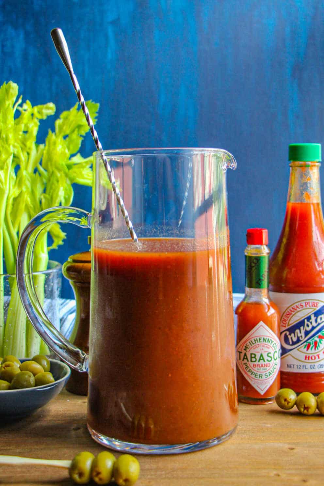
**Question:** Which is bigger in real life, the tabasco bottle at (257, 327) or the green olive on table at (81, 468)?
**Answer:** the tabasco bottle

**Question:** Estimate the camera's range to the green bottle cap at (304, 152).
**Answer:** 76.6 centimetres

**Question:** Work out how long the wooden pepper grinder at (82, 314) is.
**Answer:** 15.3 centimetres

